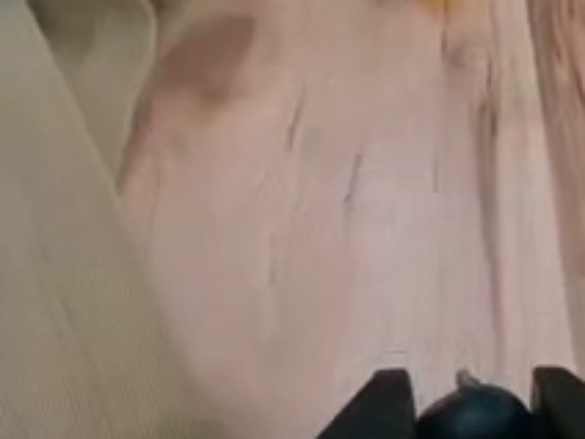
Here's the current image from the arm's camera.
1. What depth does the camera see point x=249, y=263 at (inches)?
5.6 inches
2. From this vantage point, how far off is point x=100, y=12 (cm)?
18.8 centimeters
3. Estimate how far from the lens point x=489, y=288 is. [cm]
13.4 centimeters
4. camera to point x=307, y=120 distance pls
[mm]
167 millimeters
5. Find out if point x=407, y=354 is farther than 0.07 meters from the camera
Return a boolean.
true
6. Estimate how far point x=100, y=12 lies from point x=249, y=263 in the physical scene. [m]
0.073 meters
